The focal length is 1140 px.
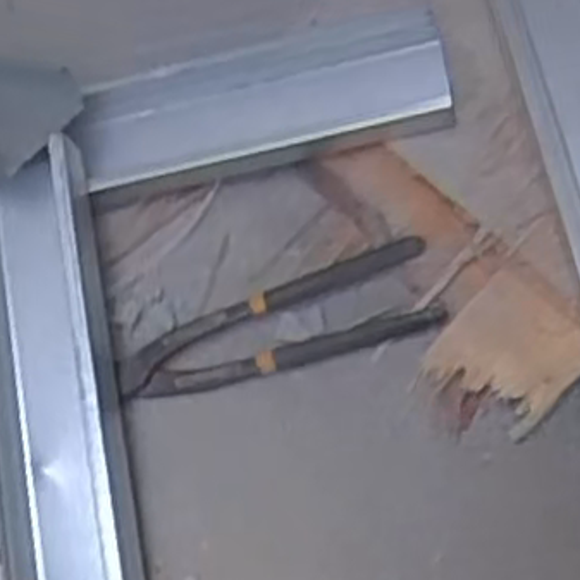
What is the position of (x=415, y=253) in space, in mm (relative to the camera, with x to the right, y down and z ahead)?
(79, -23, 717)

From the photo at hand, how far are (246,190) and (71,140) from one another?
4.52 inches

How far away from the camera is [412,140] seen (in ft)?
2.385

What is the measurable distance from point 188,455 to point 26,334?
120 mm

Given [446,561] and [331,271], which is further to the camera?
[331,271]

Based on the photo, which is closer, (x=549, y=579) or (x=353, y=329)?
(x=549, y=579)

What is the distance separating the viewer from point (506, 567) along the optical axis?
64.0 centimetres

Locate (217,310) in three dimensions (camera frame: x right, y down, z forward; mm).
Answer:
(-44, 12, 720)

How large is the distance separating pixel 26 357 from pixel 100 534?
12.2 cm

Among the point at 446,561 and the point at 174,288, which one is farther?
the point at 174,288

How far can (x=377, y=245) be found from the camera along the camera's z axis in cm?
72.9

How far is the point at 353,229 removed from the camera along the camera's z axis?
2.411 feet

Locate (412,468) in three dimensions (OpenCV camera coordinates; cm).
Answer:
(7.2, 10.4, 67.2)

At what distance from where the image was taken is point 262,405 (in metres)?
0.699

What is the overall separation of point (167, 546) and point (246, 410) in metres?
0.089

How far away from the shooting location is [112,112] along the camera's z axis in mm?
768

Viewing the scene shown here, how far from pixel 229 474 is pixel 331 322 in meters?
0.108

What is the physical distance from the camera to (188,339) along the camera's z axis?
0.717 m

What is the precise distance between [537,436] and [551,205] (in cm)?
14.7

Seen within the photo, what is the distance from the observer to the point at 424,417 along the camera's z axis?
2.232ft

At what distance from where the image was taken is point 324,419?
0.694m
